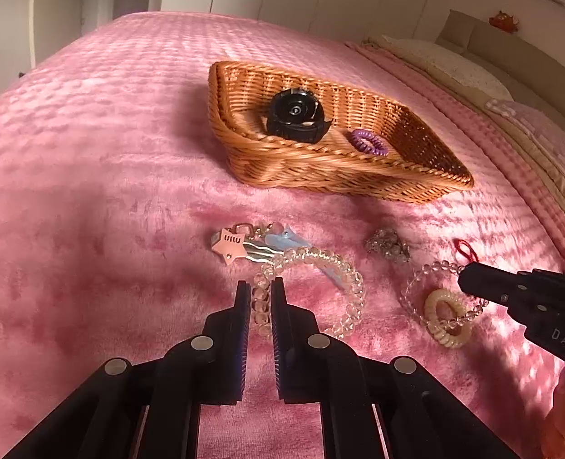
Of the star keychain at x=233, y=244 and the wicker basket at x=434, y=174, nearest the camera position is the star keychain.
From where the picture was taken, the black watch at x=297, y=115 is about 29.3 cm away.
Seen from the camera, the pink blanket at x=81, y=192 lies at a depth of 17.3 cm.
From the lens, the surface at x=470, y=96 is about 83.3 cm away.
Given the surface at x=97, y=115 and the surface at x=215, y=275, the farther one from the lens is the surface at x=97, y=115.
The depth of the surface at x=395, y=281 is 20.9 cm.
